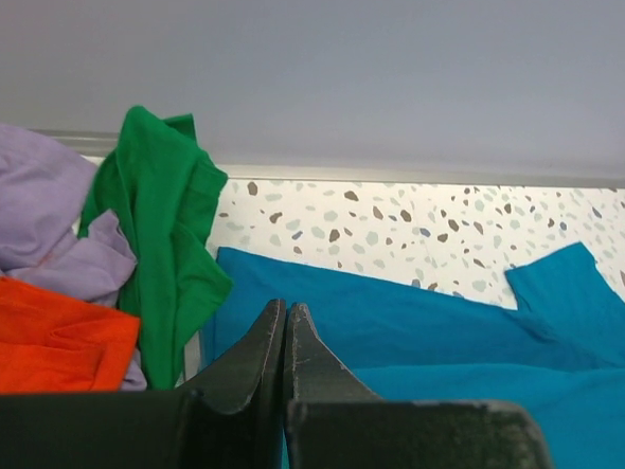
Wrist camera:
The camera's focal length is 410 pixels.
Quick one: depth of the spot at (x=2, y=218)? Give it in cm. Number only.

32.7

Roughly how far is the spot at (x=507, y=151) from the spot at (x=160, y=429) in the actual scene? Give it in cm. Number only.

66.9

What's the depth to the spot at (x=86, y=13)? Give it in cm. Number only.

32.1

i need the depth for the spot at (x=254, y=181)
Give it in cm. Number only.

50.9

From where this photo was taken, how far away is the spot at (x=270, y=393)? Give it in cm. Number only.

7.7

